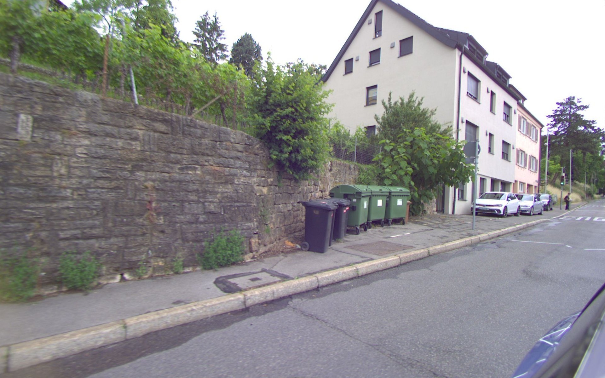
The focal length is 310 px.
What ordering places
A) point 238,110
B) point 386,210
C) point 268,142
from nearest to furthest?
point 238,110 → point 268,142 → point 386,210

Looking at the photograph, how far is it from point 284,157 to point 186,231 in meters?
2.80

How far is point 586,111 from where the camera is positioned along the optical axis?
62356mm

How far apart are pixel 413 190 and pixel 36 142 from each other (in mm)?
14133

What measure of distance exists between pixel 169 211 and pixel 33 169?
1762 mm

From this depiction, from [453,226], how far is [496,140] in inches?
561

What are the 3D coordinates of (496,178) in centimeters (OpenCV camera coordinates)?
(1525, -51, 2412)

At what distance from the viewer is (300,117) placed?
7.13m

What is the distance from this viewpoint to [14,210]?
3.77m

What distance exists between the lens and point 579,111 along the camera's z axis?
63308 millimetres

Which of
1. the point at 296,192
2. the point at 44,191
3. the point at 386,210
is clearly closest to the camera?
the point at 44,191

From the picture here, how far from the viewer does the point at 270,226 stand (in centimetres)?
655

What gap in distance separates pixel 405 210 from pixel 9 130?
37.5ft

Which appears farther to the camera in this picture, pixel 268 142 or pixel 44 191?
pixel 268 142

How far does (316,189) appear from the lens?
925cm

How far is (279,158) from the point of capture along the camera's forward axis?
695 centimetres

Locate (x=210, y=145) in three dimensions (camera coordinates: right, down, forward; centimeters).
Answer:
(-159, -70, 566)

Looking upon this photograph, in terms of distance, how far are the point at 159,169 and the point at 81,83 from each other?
155 centimetres

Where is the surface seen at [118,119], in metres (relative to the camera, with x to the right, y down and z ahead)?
(-2.72, -0.96, 4.74)

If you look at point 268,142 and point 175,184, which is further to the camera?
point 268,142

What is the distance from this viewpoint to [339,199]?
26.8ft

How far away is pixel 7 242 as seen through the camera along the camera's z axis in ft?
12.2

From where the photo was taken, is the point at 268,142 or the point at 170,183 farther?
the point at 268,142
